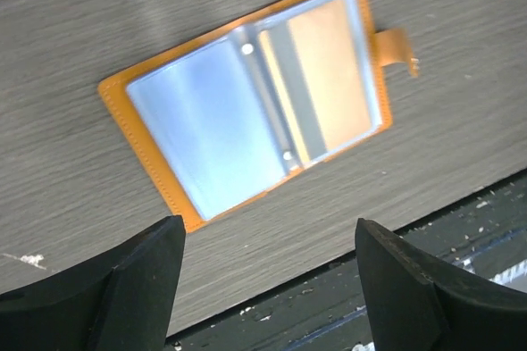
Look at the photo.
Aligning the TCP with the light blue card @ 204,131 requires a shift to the left.
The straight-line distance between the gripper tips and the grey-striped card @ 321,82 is 0.114 meters.
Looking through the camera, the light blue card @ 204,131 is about 0.218 meters away.
